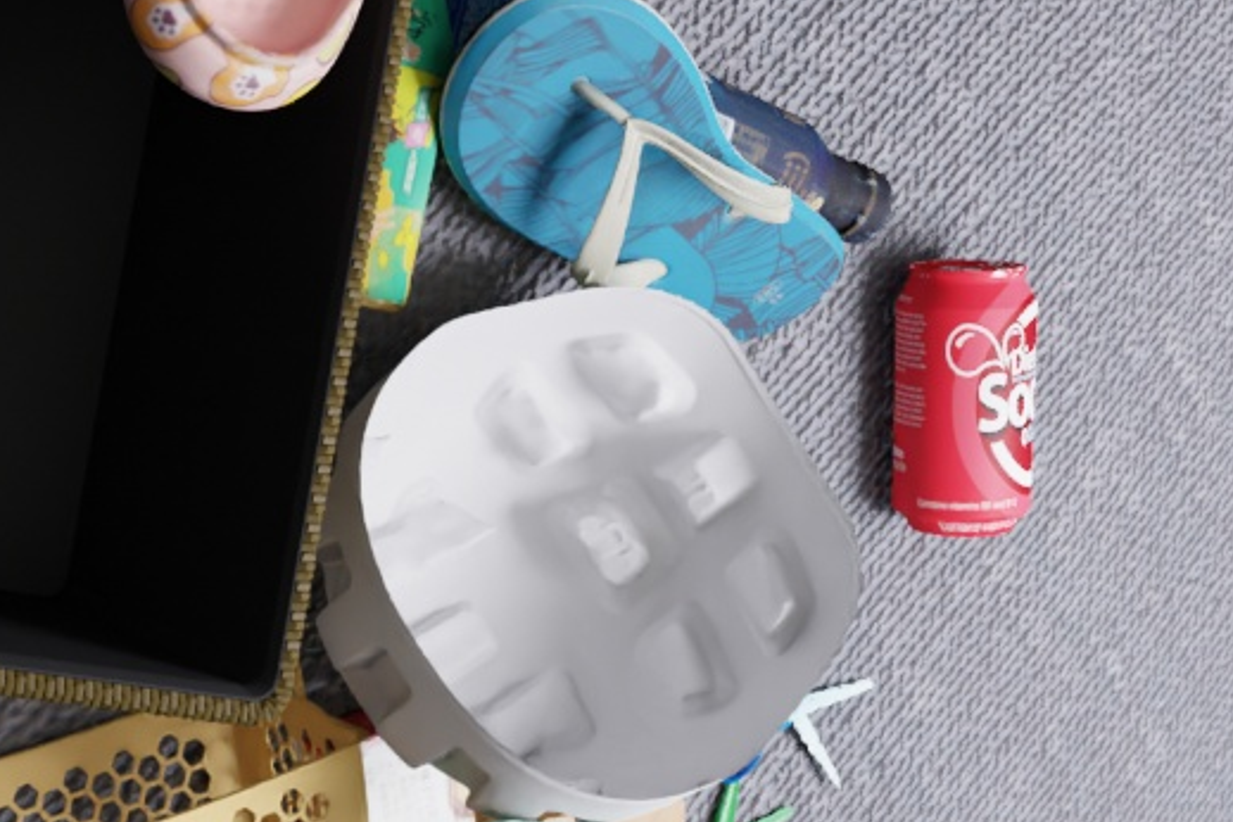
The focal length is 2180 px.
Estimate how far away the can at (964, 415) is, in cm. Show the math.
Endpoints: (969, 260), (959, 536)
True size ≈ 14.9 cm
Size in the image = sqrt((969 - 959)^2 + (536 - 260)^2) = 276 px
Depth = focal length * true size / size in the image = 2180 * 14.9 / 276 = 117.7 cm
